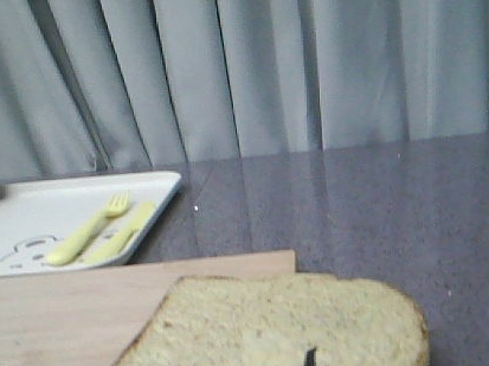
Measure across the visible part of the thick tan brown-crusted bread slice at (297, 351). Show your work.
True size ≈ 14.0 cm
Endpoints: (123, 353), (427, 351)
Size in pixels = √((427 - 123)² + (353 - 351)²) = 304 px
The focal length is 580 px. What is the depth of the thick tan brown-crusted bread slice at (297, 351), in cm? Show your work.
Distance = focal length × true size / size in pixels = 580 × 14.0 / 304 = 26.7 cm
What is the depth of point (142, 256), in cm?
48.0
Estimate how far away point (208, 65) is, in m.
0.720
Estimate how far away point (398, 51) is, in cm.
70.6
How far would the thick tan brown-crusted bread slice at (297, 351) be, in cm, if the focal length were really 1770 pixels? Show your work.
Distance = focal length × true size / size in pixels = 1770 × 14.0 / 304 = 81.5 cm
